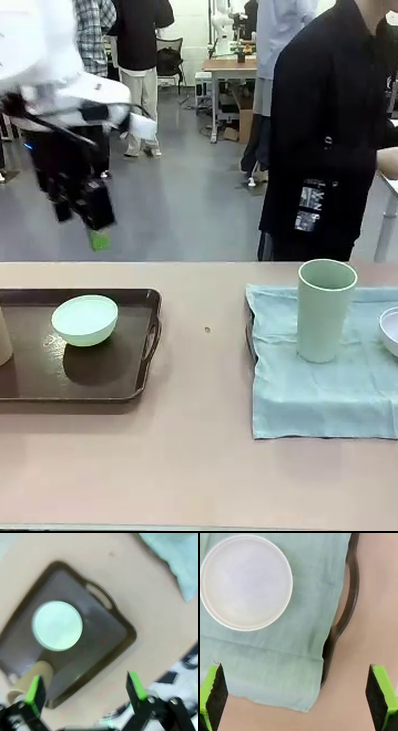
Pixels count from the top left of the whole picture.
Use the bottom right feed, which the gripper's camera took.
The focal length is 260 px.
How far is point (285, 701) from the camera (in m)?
0.356
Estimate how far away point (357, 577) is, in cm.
31.5
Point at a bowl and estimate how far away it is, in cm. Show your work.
Position in the image: (246, 581)
Endpoints: (245, 534), (245, 631)
Span in the image = 631 − 534 = 97 px
True span ≈ 12.3 cm
Depth = focal length × true span ÷ span in the image = 260 × 12.3 ÷ 97 = 33.0 cm
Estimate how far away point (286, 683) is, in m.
0.343
